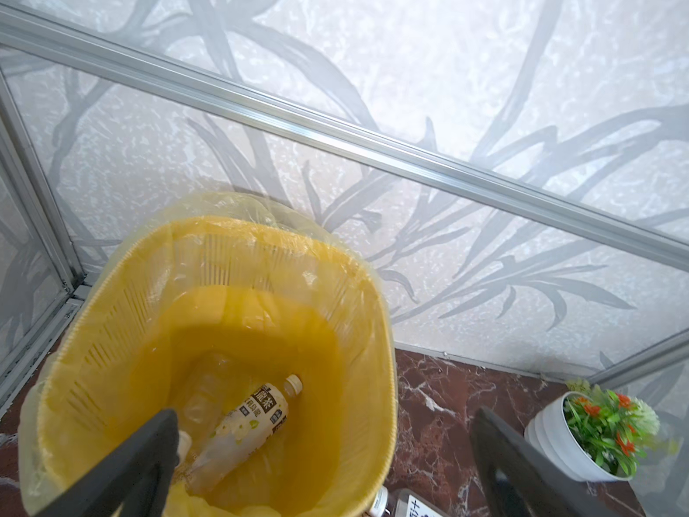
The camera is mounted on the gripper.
lens-to-point at [311, 459] distance (centimetres): 37.3
dist the point at [569, 372] to the point at [150, 383] (centimetres): 90.8
the point at [524, 256] camera depth (centimetres): 52.2
viewer distance to the point at [569, 372] (centimetres): 77.2
the point at [12, 346] depth (from camera) (centimetres): 44.7
camera-to-point at [2, 430] distance (centimetres): 35.5
camera proximity the point at [150, 383] vs the point at [283, 357]: point at [150, 383]
straight-line distance the point at [311, 459] to the point at [2, 430] (centimetres): 41.0
